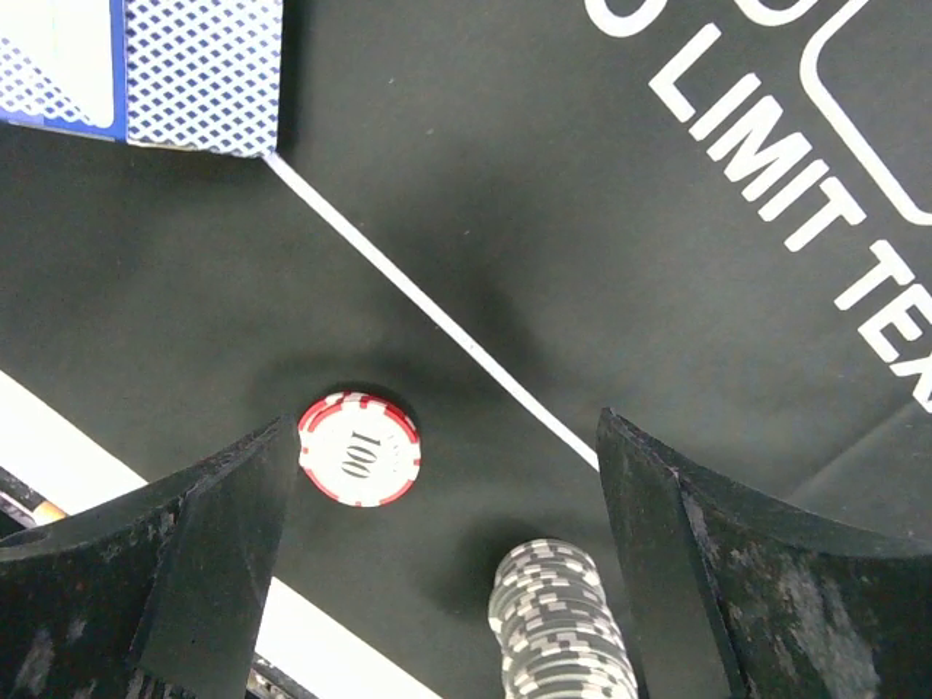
Input: How far is the box at pixel (169, 73) from the end of the gripper fingers? Tell me briefly.
Output: approx 119 mm
